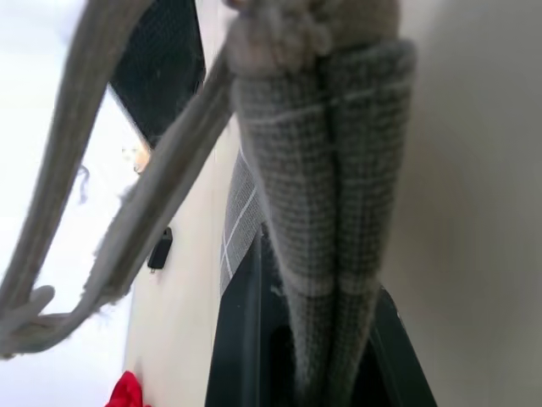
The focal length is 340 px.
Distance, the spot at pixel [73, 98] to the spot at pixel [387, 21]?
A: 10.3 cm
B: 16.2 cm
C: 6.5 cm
C
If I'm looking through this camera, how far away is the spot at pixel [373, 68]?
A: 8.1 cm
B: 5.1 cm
B
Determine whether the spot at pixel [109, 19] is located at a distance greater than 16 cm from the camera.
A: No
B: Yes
A
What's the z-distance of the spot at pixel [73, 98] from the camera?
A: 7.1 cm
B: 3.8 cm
A
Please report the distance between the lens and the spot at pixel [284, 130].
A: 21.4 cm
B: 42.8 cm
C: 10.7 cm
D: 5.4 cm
D
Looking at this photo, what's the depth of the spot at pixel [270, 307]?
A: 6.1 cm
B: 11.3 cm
A
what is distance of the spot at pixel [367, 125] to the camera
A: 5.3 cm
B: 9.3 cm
A
